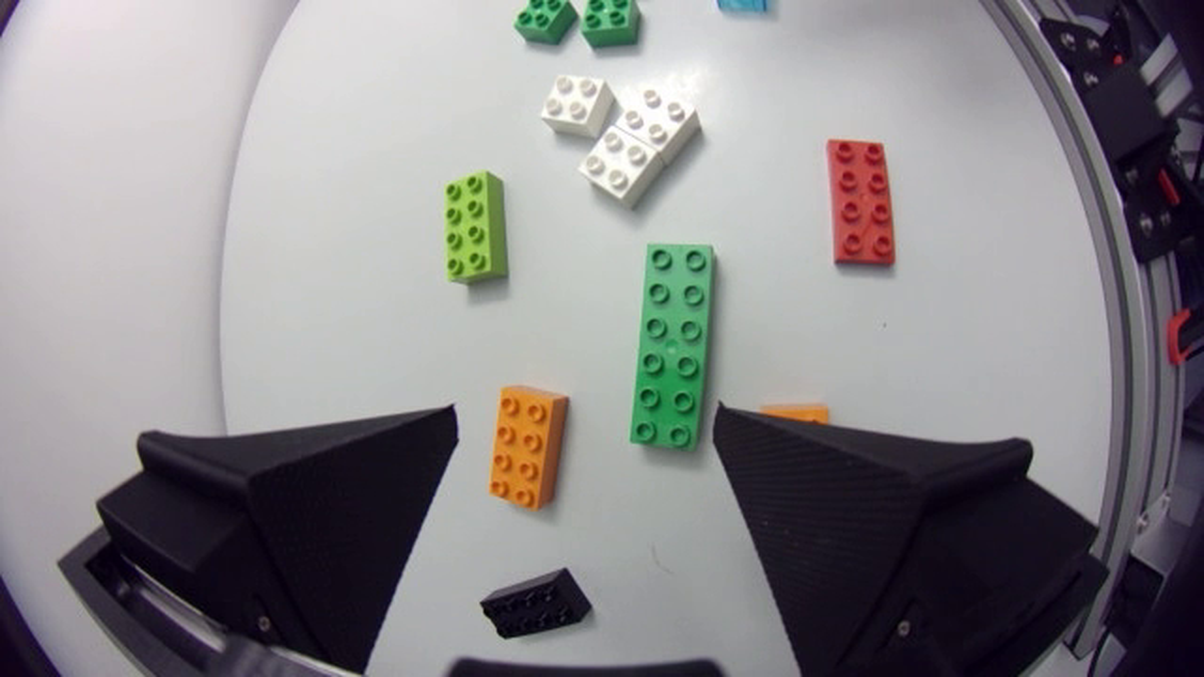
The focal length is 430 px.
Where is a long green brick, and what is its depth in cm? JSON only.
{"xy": [676, 343], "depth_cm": 19.0}
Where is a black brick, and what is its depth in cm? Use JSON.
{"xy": [533, 602], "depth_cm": 20.2}
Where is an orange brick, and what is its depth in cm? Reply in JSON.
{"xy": [523, 446], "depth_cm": 21.1}
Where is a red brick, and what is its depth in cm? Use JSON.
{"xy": [860, 200], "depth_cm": 16.9}
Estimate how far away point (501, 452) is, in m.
0.218
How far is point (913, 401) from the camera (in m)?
0.158
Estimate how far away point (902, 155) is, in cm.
16.9
